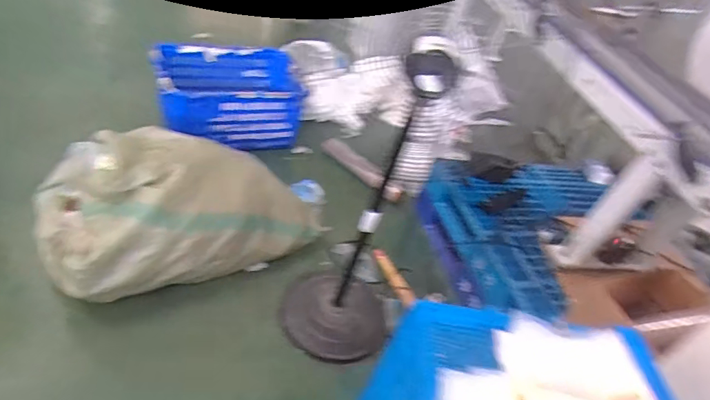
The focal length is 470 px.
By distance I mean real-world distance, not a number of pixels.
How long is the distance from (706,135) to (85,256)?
189.2 centimetres

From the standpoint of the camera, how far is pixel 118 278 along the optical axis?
142.4 centimetres

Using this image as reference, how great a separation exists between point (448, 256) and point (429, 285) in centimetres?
15.4

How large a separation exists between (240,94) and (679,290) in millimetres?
1910

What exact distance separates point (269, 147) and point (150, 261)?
1.088 m

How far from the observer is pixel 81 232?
1390 millimetres

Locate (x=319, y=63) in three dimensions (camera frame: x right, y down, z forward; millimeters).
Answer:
(-196, -757, 2611)

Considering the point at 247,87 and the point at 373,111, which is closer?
the point at 247,87

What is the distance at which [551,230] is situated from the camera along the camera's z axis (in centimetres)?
199.5

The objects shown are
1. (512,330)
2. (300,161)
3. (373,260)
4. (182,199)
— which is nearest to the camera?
(512,330)

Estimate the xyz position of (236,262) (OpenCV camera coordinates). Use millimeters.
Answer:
(-423, 223, 1690)

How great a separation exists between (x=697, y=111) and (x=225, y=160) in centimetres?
156.8

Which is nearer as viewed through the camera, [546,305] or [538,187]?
[546,305]

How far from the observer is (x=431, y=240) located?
6.817 feet

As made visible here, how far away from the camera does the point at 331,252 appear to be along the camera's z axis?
2156 millimetres

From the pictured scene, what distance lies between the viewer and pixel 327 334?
64.80 inches

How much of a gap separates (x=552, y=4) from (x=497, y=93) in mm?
543

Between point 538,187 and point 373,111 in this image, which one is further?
point 373,111

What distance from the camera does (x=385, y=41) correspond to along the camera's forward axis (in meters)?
2.770

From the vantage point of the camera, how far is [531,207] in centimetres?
211.0

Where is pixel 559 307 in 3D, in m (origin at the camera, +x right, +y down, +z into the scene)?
(0.700, 0.369, 1.616)

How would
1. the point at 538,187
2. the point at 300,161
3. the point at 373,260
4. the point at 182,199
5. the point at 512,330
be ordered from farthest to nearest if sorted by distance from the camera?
1. the point at 300,161
2. the point at 538,187
3. the point at 373,260
4. the point at 182,199
5. the point at 512,330

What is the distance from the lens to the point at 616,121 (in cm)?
160.7
